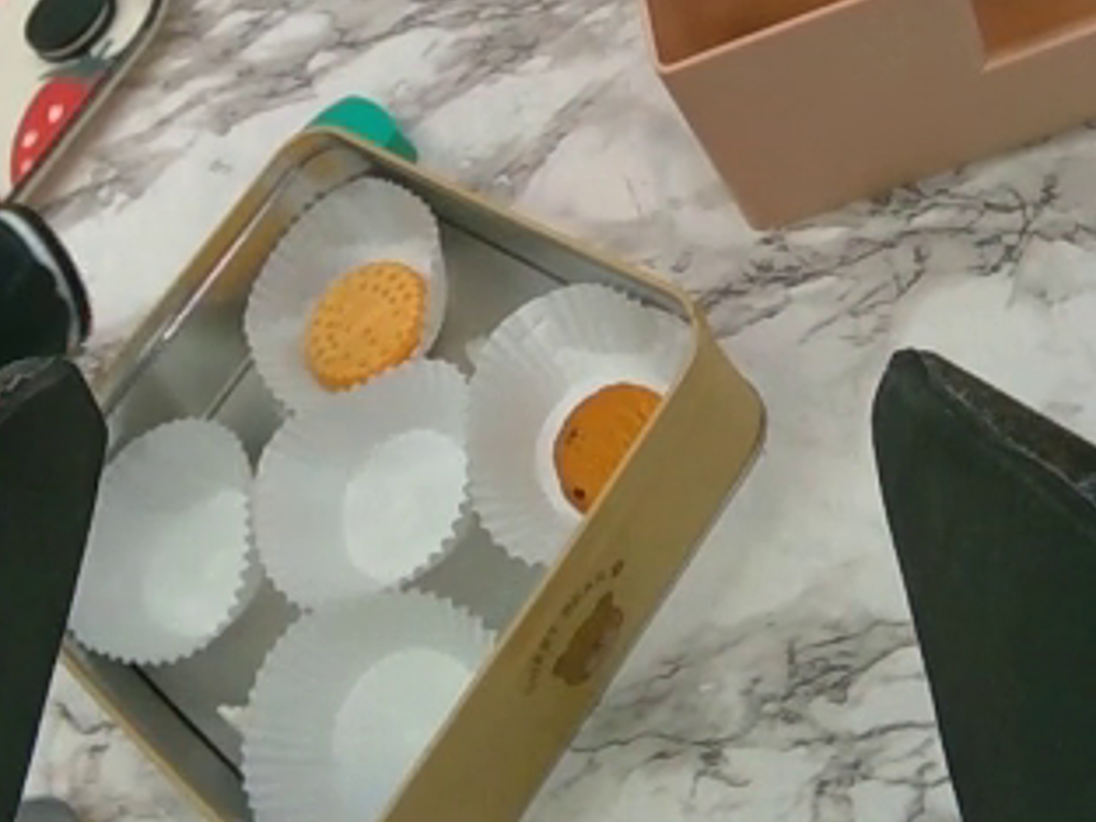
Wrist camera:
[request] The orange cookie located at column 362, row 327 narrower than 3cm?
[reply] nope
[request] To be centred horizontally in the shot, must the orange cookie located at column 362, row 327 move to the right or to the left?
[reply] right
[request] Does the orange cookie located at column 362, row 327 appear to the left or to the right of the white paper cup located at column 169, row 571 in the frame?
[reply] right
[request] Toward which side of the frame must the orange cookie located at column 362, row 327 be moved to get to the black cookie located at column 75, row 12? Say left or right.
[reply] left
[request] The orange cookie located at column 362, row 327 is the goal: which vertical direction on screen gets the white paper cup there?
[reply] up
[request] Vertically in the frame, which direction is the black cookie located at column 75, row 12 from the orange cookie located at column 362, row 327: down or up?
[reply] up
